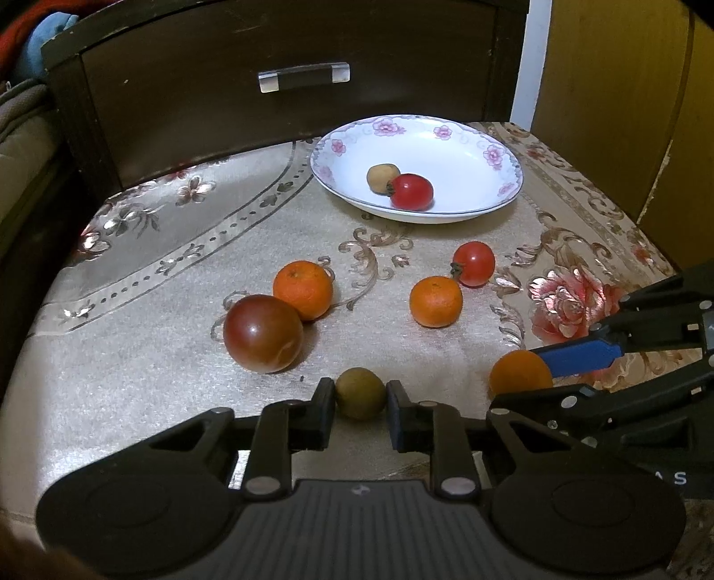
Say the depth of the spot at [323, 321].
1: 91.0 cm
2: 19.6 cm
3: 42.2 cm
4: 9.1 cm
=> 2
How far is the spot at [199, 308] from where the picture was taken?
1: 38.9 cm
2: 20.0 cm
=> 2
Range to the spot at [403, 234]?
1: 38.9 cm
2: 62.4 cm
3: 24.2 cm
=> 3
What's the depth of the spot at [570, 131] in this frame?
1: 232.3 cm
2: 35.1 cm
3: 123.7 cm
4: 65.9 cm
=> 4
